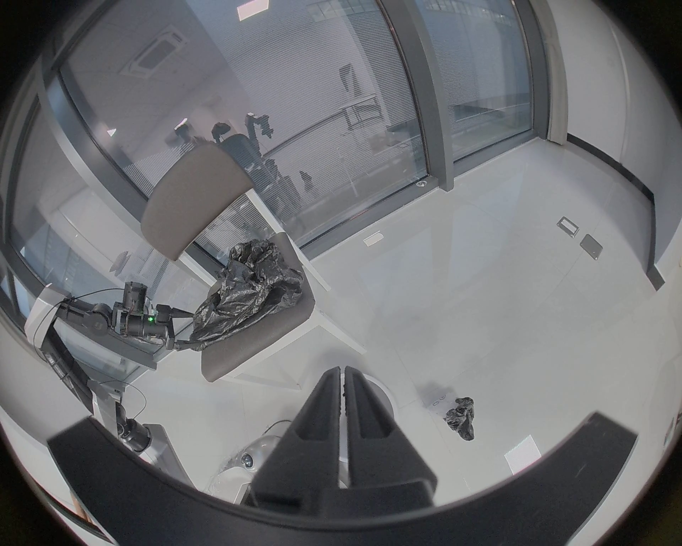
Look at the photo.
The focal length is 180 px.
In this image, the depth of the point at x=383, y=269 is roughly 87.9 cm.
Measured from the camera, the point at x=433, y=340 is 61.3 cm away.
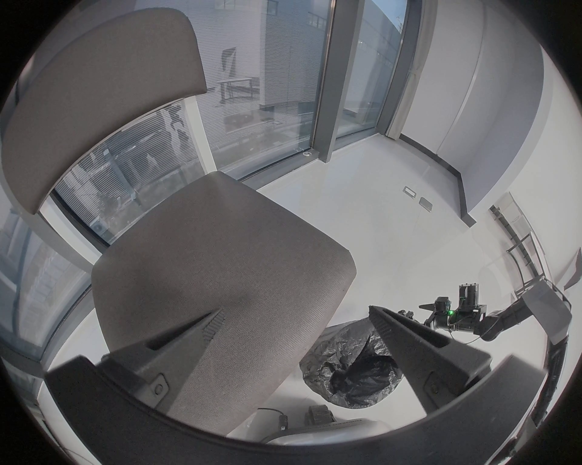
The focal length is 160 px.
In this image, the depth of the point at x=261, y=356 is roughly 14.0 cm.
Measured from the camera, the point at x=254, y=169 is 92.8 cm away.
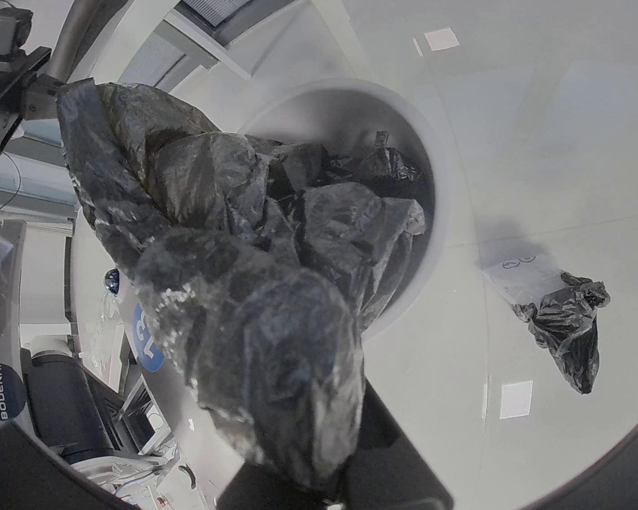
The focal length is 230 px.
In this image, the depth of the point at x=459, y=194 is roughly 32.2 cm.
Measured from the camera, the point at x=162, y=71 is 79.0 cm away.
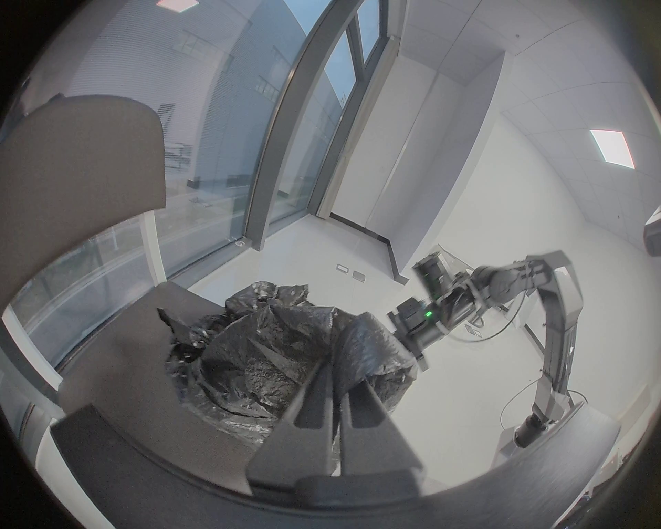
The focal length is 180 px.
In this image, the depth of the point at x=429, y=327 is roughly 24.2 cm.
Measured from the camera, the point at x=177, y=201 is 62.3 cm away.
